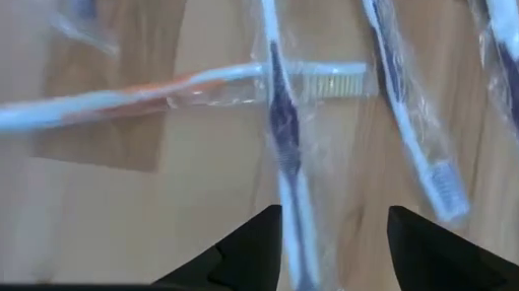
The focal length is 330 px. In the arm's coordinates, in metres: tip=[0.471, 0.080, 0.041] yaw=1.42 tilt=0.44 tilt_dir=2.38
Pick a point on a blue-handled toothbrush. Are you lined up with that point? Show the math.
Blue-handled toothbrush: at (287, 152)
Spot straight below the gripper: (302, 201)
Gap right in the picture ≈ -0.007 m
Gap up in the picture ≈ 0.022 m
Picture right, in the arm's axes = (cos(yaw), sin(yaw)) = (cos(1.42), sin(1.42)) = (0.150, 0.989)
Picture up, in the arm's axes = (-sin(yaw), cos(yaw)) = (-0.989, 0.150)
Move = gap right * picture right + gap up * picture up = -0.007 * (0.150, 0.989) + 0.022 * (-0.989, 0.150) = (-0.023, -0.004) m
Target = tip + move = (0.471, 0.080) + (-0.023, -0.004) = (0.448, 0.076) m
Length of the move = sqrt((-0.023)^2 + (-0.004)^2) = 0.023 m
Lined up (within 0.02 m)? 0.023 >= 0.02, so no
